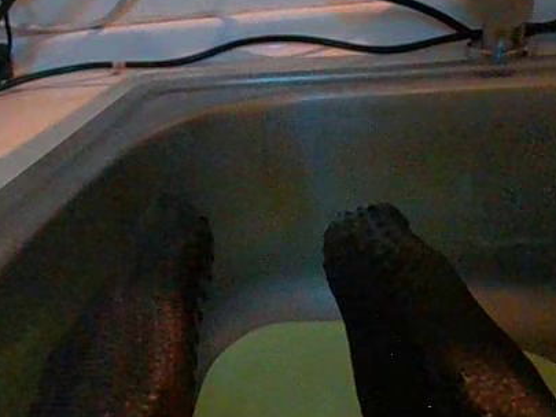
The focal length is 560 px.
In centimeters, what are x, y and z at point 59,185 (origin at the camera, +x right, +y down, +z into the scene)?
(-10.8, -1.1, 26.3)

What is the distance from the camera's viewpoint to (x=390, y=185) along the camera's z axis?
380 mm

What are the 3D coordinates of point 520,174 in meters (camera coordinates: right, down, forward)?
(0.157, -0.022, 0.367)

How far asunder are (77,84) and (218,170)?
162 millimetres

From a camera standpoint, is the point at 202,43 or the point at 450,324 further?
the point at 202,43

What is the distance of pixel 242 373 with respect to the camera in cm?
36.6

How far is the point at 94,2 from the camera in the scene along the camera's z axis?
0.452 metres

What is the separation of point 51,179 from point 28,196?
2.2 centimetres

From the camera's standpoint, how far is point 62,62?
1.522 feet

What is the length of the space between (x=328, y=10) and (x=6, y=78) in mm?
282

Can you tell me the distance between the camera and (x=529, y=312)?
0.393 metres

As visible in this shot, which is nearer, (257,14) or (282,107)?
(282,107)

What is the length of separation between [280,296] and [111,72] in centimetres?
23.3

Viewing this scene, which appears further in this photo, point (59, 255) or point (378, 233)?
point (59, 255)

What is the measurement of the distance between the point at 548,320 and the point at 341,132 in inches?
7.50

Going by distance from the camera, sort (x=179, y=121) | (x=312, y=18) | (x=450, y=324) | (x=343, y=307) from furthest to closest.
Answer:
(x=312, y=18) > (x=179, y=121) > (x=343, y=307) > (x=450, y=324)

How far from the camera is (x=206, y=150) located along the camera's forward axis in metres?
0.355

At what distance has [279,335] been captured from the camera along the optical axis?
15.33 inches

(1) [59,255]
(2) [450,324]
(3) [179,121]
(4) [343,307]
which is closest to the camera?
(2) [450,324]

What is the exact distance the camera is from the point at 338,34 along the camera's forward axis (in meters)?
0.427

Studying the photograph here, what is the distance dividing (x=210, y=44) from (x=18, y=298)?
0.297 metres

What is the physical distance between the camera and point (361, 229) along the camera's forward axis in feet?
0.304

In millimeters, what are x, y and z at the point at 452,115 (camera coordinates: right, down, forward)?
(112, -60, 359)
